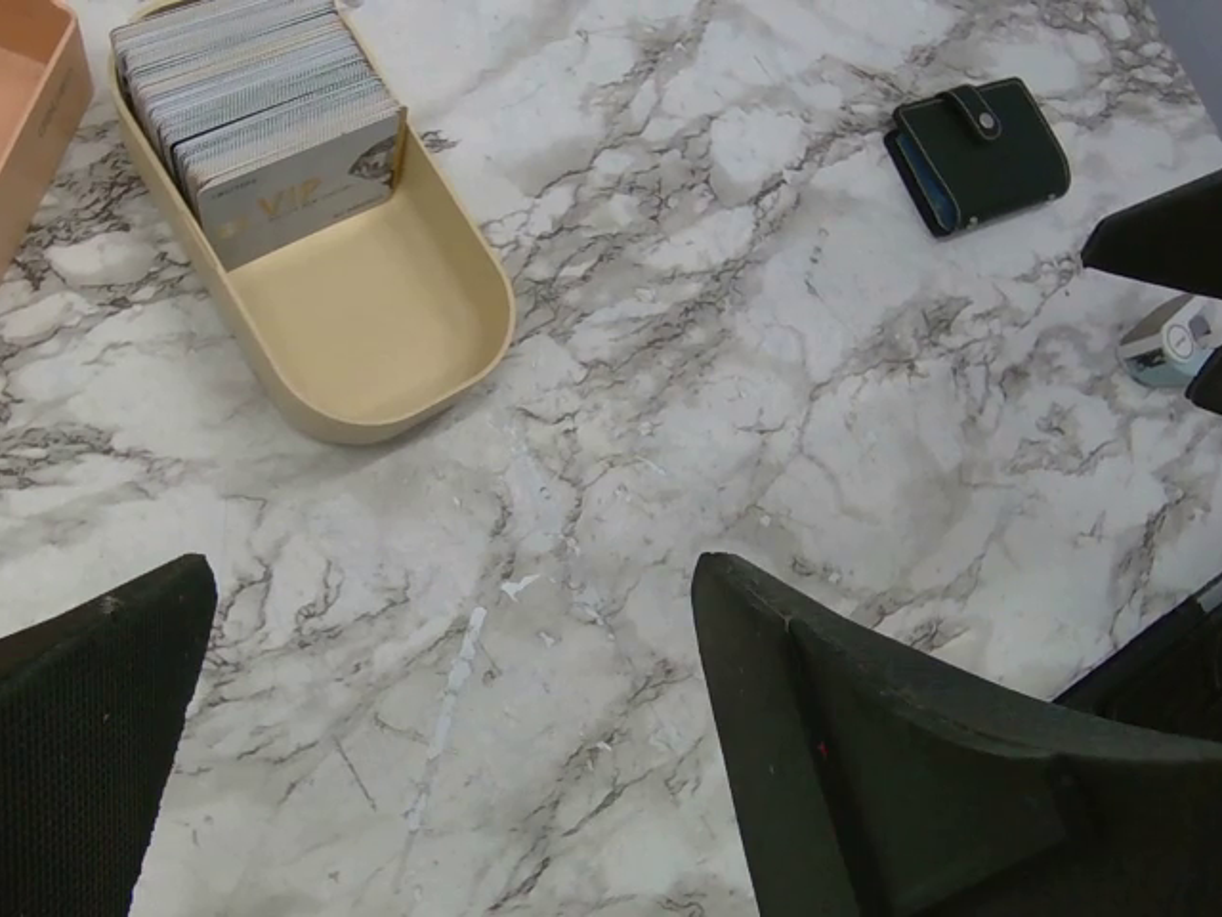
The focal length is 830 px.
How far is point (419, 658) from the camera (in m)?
0.336
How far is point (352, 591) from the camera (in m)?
0.333
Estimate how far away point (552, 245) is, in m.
0.396
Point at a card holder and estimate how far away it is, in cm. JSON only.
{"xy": [976, 153], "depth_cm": 47.3}
